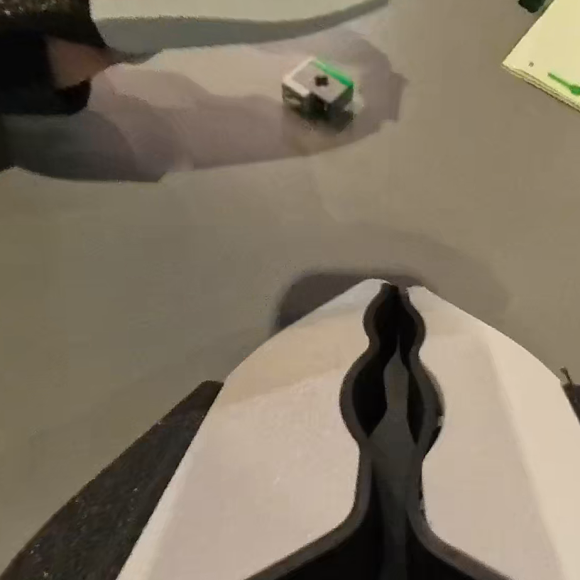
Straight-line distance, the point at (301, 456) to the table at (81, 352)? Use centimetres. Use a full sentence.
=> The real-world distance between the point at (301, 456) and the table at (81, 352) is approximately 10.2 cm.
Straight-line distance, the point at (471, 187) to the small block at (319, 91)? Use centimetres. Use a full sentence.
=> The real-world distance between the point at (471, 187) and the small block at (319, 91) is approximately 5.8 cm.
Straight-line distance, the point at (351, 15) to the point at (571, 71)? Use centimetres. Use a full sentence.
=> The real-world distance between the point at (351, 15) and the point at (571, 71) is approximately 12.9 cm.
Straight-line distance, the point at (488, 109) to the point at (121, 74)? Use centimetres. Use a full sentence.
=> The real-world distance between the point at (488, 109) and the point at (121, 74) is approximately 12.5 cm.
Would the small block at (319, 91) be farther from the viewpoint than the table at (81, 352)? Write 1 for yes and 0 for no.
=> 1
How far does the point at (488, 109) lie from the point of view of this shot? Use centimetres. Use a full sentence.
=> The distance between the lens and the point at (488, 109) is 19.8 cm.
